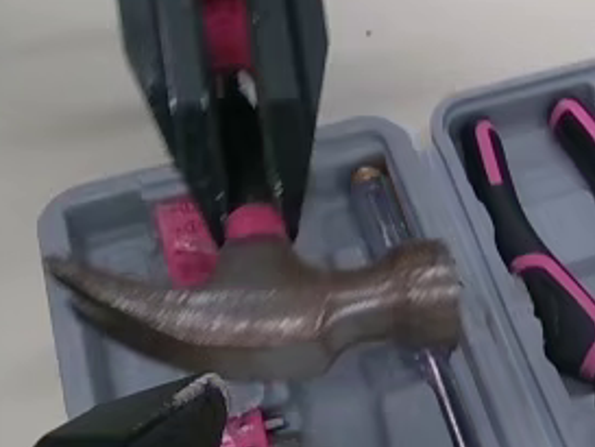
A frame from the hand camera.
51 centimeters — is point column 545, row 369 closer than that to the camera?
Yes.
Point column 203, row 395 nearer to the lens than point column 184, row 171?
Yes.
the depth at point column 362, row 273? Roughly is fine. Use a full sentence.
The camera is separated from point column 362, row 273 by 16 centimeters.
